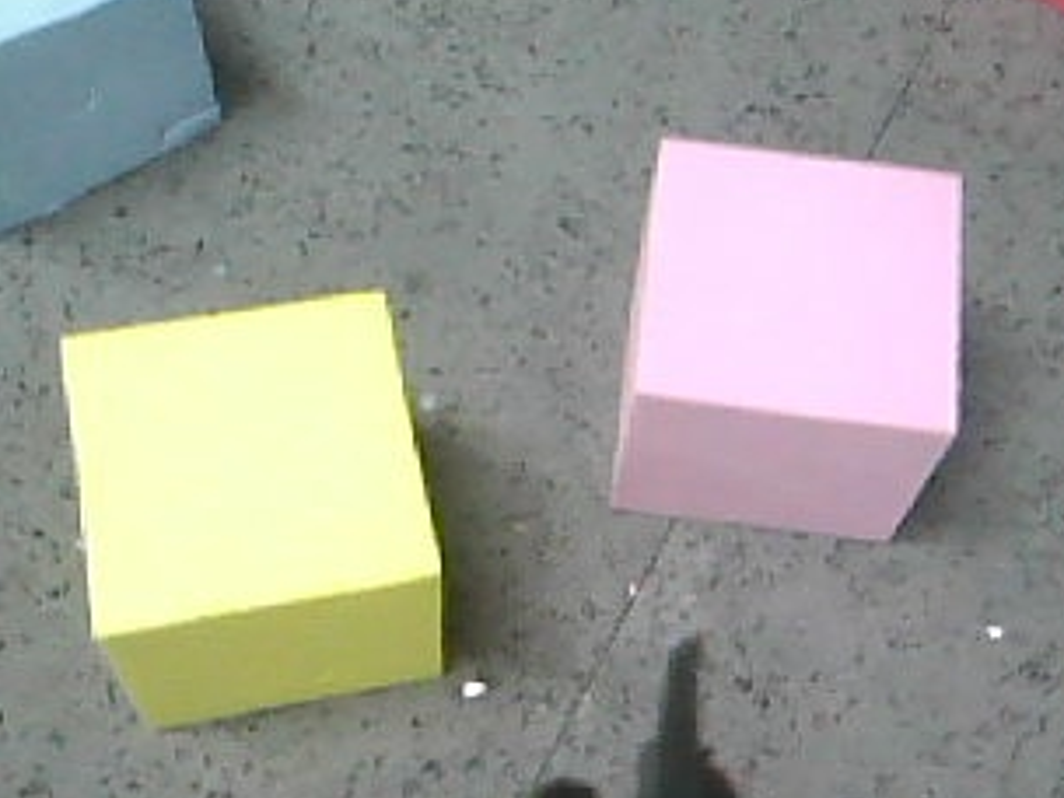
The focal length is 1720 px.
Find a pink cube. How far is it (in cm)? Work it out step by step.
Location: (796, 320)
Edges: (774, 527), (819, 159)
Span in pixels = √((819 − 774)² + (527 − 159)²) = 371 px
Actual span ≈ 7.9 cm
Distance from the camera = focal length × actual span / span in pixels = 1720 × 7.9 / 371 = 36.6 cm
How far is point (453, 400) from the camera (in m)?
0.39
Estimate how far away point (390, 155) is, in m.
0.41
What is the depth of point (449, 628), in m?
0.36
